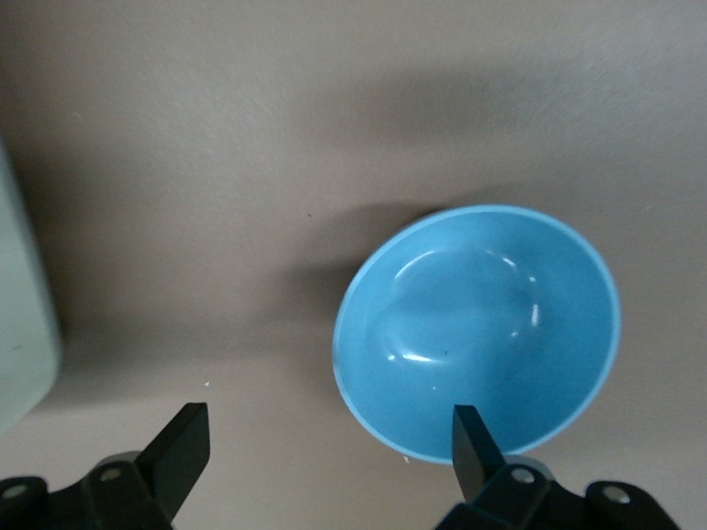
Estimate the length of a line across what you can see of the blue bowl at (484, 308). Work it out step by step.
Physical size ≈ 14.1 cm
Opposite edges: (333, 353), (618, 310)
Size in pixels = √((618 − 333)² + (353 − 310)²) = 288 px
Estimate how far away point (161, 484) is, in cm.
11.7
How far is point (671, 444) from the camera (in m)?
0.29
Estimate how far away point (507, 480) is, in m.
0.10
